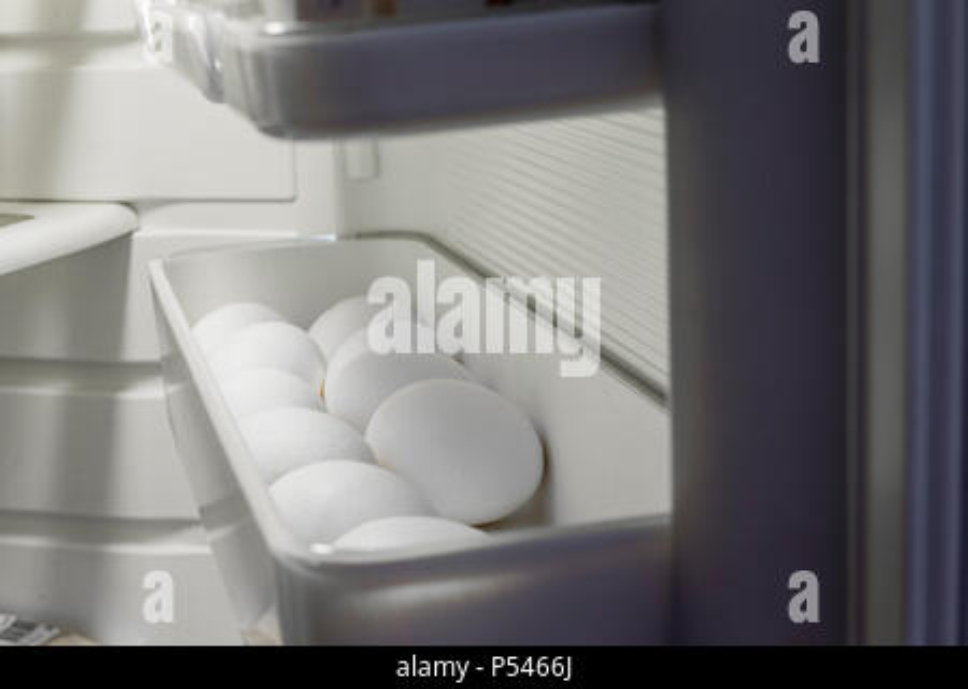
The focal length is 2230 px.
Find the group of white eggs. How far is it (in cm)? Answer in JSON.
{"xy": [366, 431], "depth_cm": 78.9}
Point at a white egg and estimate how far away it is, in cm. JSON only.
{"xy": [459, 448], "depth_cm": 76.4}
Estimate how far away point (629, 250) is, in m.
0.76
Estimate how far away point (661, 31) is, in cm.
57.9
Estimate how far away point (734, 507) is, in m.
0.59
